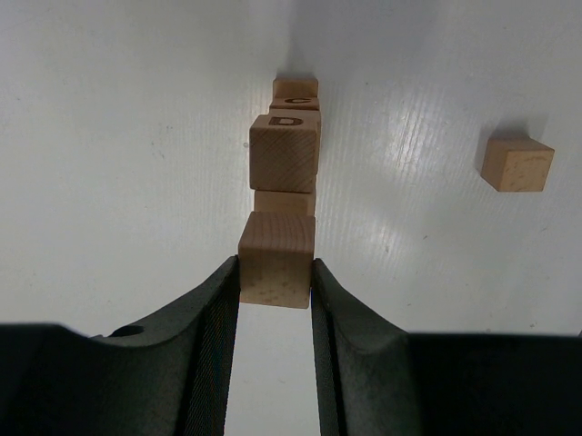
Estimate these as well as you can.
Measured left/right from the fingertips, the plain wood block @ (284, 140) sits 0.3 cm right.
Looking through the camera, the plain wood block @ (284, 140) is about 15.9 cm away.
